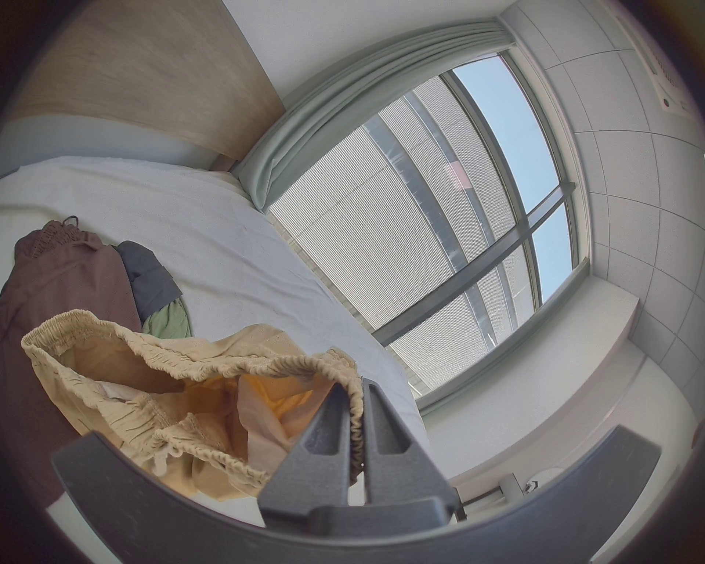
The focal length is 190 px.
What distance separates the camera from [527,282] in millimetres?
1513

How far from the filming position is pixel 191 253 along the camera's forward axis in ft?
1.292

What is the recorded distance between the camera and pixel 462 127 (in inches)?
39.40

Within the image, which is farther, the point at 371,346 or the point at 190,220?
the point at 371,346

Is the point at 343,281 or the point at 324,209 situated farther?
the point at 343,281

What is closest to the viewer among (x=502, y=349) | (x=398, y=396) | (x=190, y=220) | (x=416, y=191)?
(x=190, y=220)

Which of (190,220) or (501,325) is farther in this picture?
(501,325)

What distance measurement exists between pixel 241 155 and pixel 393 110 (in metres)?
0.956

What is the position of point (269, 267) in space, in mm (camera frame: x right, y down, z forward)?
(-337, -60, 733)

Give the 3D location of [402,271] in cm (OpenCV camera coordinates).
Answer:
(37.3, -8.1, 139.9)

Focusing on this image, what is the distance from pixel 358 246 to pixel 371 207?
0.274 metres

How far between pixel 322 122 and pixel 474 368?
2.332 meters

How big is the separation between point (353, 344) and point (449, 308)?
920mm

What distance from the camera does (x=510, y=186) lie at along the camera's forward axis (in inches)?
45.88

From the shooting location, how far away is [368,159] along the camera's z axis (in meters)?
1.044

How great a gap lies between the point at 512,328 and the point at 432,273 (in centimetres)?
127.3

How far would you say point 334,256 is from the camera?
127.3 centimetres

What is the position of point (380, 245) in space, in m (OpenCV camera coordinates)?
(0.196, -0.256, 1.290)

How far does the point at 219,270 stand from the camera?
0.463 metres

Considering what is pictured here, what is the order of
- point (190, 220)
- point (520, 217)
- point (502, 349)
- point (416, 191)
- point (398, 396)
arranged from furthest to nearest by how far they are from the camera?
point (502, 349)
point (520, 217)
point (416, 191)
point (398, 396)
point (190, 220)

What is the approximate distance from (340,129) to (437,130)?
27.06 inches

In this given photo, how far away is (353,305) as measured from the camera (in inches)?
57.23

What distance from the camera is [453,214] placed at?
1.267m
